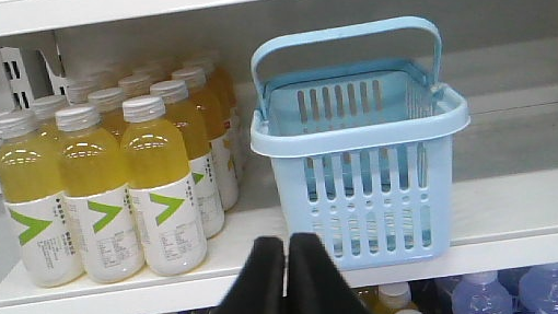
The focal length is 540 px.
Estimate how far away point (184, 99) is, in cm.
59.6
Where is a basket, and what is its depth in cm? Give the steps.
Position in the image: (356, 135)
Edge pixels: (271, 160), (458, 130)
Span in pixels = sqrt((458 - 271)^2 + (160 - 130)^2) = 189 px
True span: about 16.1 cm
Distance = focal length * true span / span in pixels = 540 * 16.1 / 189 = 46.0 cm
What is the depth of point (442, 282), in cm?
71.3
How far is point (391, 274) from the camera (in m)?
0.538
